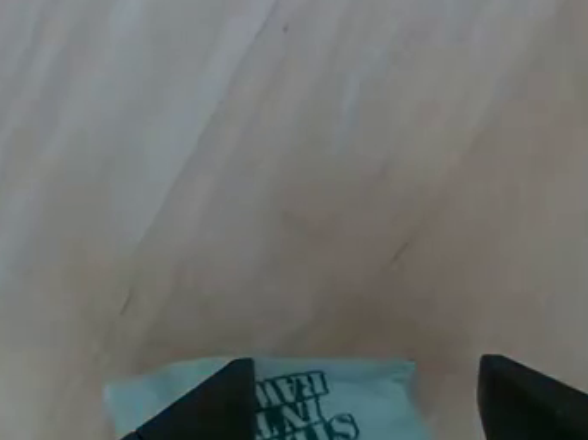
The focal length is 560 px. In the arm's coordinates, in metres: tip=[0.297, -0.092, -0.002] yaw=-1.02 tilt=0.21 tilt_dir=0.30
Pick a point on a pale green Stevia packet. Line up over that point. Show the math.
Pale green Stevia packet: pixel (286, 430)
Where the gripper would land: (360, 366)
Offset right in the picture ≈ -0.015 m
Offset up in the picture ≈ -0.013 m
Picture right, in the arm's axes = (cos(yaw), sin(yaw)) = (cos(-1.02), sin(-1.02)) = (0.523, -0.852)
Picture up, in the arm's axes = (-sin(yaw), cos(yaw)) = (0.852, 0.523)
Move = offset right × picture right + offset up × picture up = -0.015 × (0.523, -0.852) + (-0.013) × (0.852, 0.523) = (-0.019, 0.006) m
Target = tip + move = (0.297, -0.092) + (-0.019, 0.006) = (0.278, -0.086) m
Length of the move = √((-0.019)² + 0.006²) = 0.01992 m
Lined up before the move (within 0.02 m)? 0.01992 < 0.02, so yes
